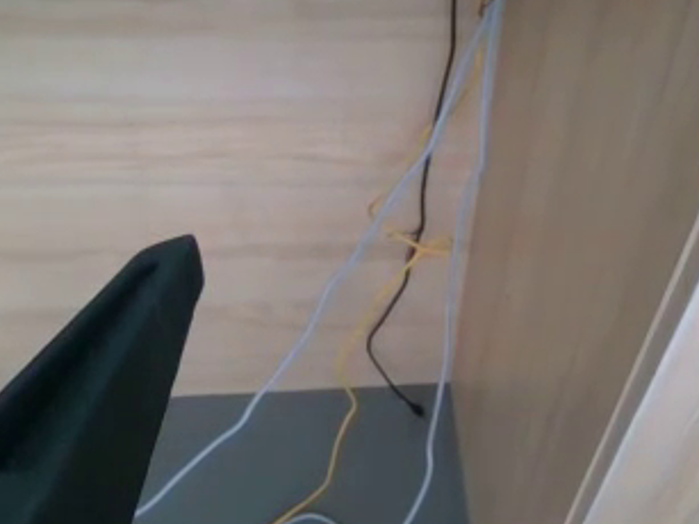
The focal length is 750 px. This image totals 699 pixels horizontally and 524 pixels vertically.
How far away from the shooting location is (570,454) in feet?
1.93

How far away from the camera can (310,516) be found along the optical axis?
1.08m

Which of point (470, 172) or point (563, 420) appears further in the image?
point (470, 172)

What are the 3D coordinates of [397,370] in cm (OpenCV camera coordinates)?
(7.5, 17.7, 119.2)

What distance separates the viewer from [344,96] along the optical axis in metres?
0.86

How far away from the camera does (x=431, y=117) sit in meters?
0.88

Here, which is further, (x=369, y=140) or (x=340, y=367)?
(x=340, y=367)

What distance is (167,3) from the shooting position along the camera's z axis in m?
0.79

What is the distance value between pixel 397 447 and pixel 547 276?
0.58m

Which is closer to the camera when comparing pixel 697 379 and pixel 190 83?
pixel 697 379

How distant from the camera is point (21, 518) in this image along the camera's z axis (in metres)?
0.08

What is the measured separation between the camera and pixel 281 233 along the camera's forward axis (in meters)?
1.00

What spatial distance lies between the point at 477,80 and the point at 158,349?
0.75m

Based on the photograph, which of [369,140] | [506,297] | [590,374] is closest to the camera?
[590,374]

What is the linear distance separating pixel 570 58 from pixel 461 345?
0.60m

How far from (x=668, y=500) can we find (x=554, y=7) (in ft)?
1.31

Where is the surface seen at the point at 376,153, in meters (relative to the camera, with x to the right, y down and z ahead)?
(0.032, -0.126, 0.911)

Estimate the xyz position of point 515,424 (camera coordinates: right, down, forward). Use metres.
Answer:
(0.174, 0.175, 0.778)

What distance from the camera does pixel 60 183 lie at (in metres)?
0.94

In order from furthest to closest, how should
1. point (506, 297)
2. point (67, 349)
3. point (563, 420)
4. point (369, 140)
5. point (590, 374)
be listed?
point (369, 140) > point (506, 297) > point (563, 420) > point (590, 374) > point (67, 349)

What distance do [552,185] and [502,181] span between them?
19.0 cm

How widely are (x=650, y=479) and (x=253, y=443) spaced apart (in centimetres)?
74.6

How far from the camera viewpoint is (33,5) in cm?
78.8
